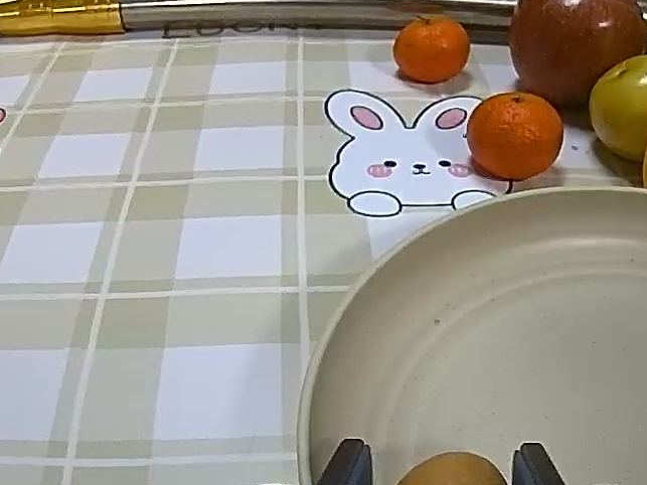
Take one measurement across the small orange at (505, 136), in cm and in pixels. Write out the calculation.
Actual span ~ 3.7 cm
Edges: (467, 136), (562, 136)
Span in pixels = 562 - 467 = 95 px
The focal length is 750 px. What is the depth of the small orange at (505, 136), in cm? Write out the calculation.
Distance = focal length * actual span / span in pixels = 750 * 3.7 / 95 = 29.2 cm
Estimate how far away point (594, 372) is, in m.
0.217
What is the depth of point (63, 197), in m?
0.261
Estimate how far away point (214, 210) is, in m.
0.264
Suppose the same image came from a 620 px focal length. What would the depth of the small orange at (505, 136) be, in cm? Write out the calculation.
Distance = focal length * actual span / span in pixels = 620 * 3.7 / 95 = 24.1 cm
